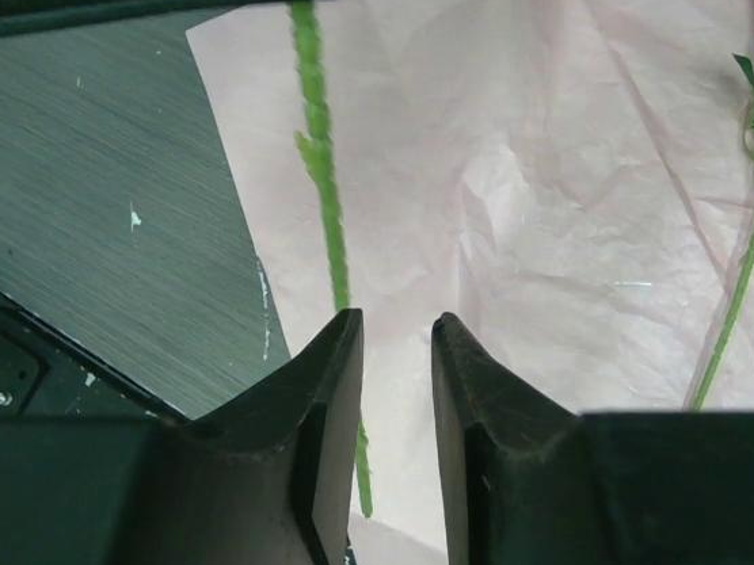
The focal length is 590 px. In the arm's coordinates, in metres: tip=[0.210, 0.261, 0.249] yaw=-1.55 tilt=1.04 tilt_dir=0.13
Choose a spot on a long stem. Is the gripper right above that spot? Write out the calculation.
Long stem: pixel (338, 263)
Spot straight below the gripper: (464, 338)
Offset right in the image ~ -0.083 m
Offset up in the image ~ 0.050 m
Image right, in the arm's axes = (cos(yaw), sin(yaw)) = (cos(-1.55), sin(-1.55)) = (0.021, -1.000)
Image up, in the arm's axes = (-sin(yaw), cos(yaw)) = (1.000, 0.021)
Move = offset right * image right + offset up * image up = -0.083 * (0.021, -1.000) + 0.050 * (1.000, 0.021) = (0.048, 0.084) m
Goal = tip + move = (0.210, 0.261) + (0.048, 0.084) = (0.258, 0.345) m
Distance to move = sqrt(0.048**2 + 0.084**2) = 0.097 m
Lined up (within 0.02 m)? 0.097 >= 0.02, so no
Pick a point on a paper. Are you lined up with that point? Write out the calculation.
Paper: pixel (537, 90)
Spot straight below the gripper: (464, 338)
Offset right in the image ~ 0.051 m
Offset up in the image ~ 0.160 m
Image right, in the arm's axes = (cos(yaw), sin(yaw)) = (cos(-1.55), sin(-1.55)) = (0.021, -1.000)
Image up, in the arm's axes = (-sin(yaw), cos(yaw)) = (1.000, 0.021)
Move = offset right * image right + offset up * image up = 0.051 * (0.021, -1.000) + 0.160 * (1.000, 0.021) = (0.161, -0.048) m
Goal = tip + move = (0.210, 0.261) + (0.161, -0.048) = (0.371, 0.213) m
Distance to move = sqrt(0.161**2 + (-0.048)**2) = 0.168 m
Lined up (within 0.02 m)? 0.168 >= 0.02, so no
